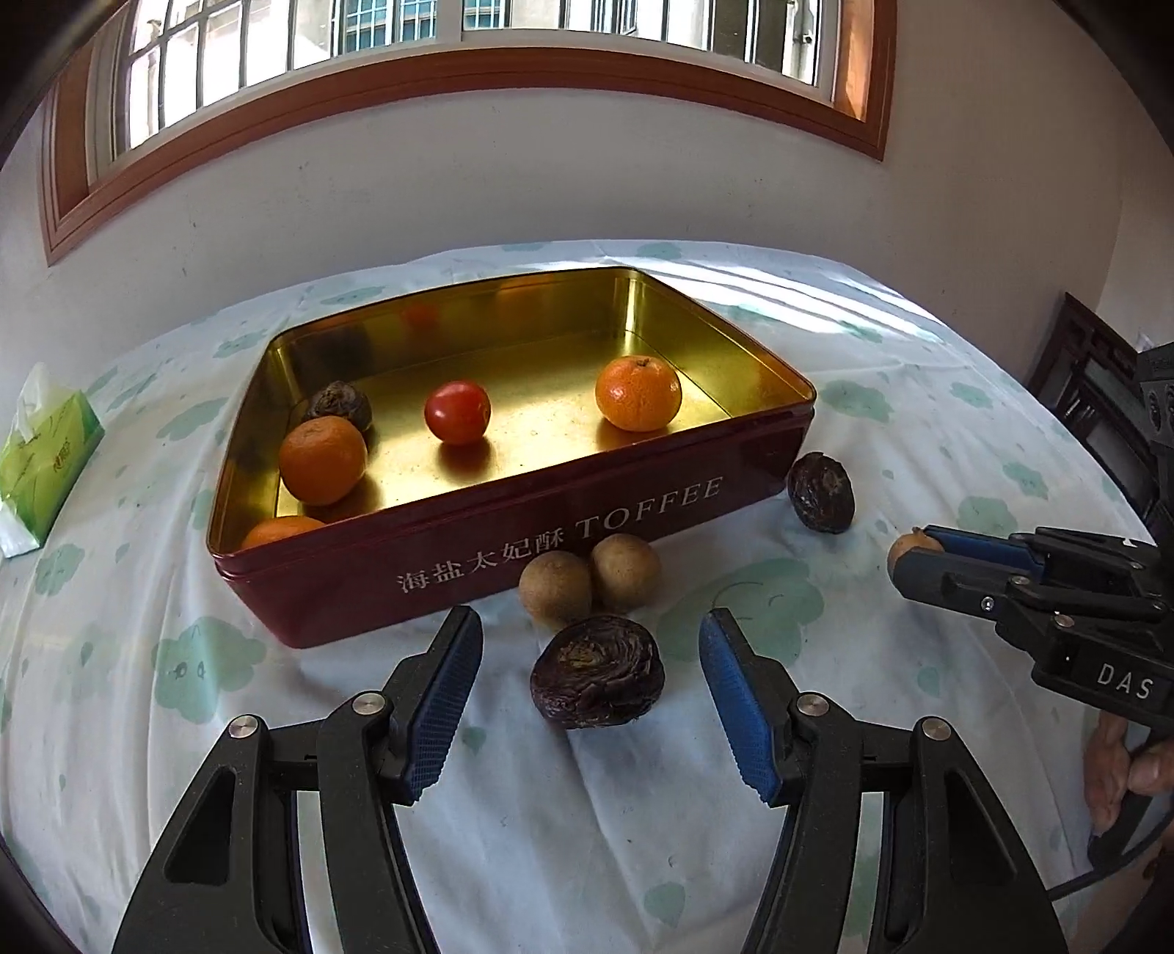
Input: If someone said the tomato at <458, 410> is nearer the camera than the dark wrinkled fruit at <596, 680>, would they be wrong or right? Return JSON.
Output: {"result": "wrong"}
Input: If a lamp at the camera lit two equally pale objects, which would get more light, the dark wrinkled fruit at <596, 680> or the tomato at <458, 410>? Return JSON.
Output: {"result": "the dark wrinkled fruit"}
